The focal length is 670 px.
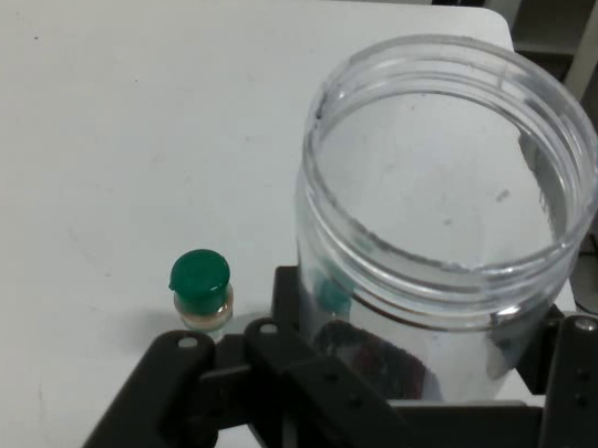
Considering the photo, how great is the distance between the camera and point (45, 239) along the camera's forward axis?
0.544 m

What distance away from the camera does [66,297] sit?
0.511m

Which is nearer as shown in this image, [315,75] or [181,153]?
[181,153]

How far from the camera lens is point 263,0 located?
746mm

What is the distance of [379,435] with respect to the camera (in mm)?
100

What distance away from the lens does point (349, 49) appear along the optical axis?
2.290ft

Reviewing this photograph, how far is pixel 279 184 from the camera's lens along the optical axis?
0.585 metres

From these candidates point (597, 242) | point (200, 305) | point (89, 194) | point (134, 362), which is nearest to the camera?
point (200, 305)

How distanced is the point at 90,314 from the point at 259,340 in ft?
1.294

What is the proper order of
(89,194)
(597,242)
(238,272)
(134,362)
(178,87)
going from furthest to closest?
(597,242) → (178,87) → (89,194) → (238,272) → (134,362)

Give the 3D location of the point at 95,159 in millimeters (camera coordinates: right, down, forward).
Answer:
(-181, -57, 597)

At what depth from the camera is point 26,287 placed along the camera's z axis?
51.6cm

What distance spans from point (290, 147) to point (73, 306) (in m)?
0.235

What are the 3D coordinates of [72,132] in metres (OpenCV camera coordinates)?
(-0.209, -0.085, 0.618)

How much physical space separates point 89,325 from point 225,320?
0.126 metres

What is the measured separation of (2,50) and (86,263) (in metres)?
0.295

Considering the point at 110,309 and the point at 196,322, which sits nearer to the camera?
the point at 196,322

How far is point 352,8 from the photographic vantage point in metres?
0.742

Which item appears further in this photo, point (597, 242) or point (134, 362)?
point (597, 242)

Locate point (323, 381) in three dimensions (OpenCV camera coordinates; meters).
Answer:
(0.004, 0.027, 0.115)

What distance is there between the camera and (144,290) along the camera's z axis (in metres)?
0.516

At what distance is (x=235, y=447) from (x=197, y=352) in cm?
33.1

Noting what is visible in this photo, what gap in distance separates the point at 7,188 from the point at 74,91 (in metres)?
0.129
